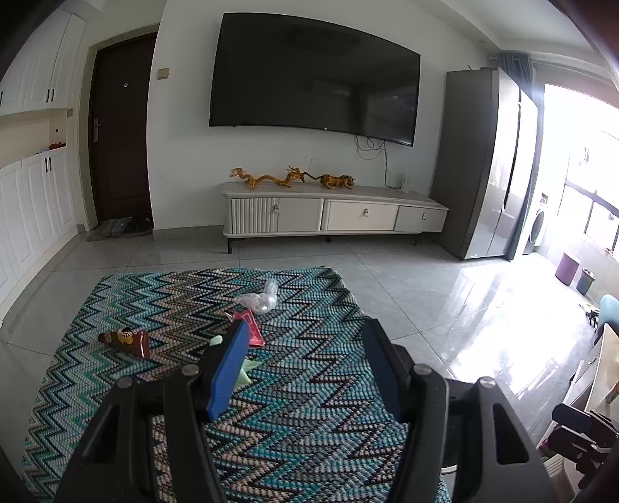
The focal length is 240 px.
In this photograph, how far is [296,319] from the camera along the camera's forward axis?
39.5 cm

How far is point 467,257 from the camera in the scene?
1.72 meters

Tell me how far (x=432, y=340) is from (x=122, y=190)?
9.072ft

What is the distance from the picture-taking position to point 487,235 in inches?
65.62

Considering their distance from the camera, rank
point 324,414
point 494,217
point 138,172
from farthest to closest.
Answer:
point 138,172 > point 494,217 > point 324,414

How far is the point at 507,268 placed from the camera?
1747 millimetres

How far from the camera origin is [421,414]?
0.06 meters

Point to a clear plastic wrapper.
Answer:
[260,298]

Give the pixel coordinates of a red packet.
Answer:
[254,330]

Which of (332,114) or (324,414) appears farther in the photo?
(332,114)

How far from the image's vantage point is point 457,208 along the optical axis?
1.72m

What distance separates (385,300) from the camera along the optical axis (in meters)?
1.22

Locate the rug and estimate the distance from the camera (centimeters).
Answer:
[310, 406], 25.6 centimeters

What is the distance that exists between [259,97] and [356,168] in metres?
0.91

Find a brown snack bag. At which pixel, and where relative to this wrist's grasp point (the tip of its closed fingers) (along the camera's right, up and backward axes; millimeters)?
(126, 339), offset (-266, -82, -132)

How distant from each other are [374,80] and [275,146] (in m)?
0.91

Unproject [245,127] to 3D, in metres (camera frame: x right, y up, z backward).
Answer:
(-0.403, 0.879, -1.363)

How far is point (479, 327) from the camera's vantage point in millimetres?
1043

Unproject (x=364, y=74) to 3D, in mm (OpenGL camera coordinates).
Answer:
(420, 1352, -1293)

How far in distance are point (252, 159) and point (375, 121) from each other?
95.9cm

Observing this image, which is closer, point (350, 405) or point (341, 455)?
point (341, 455)
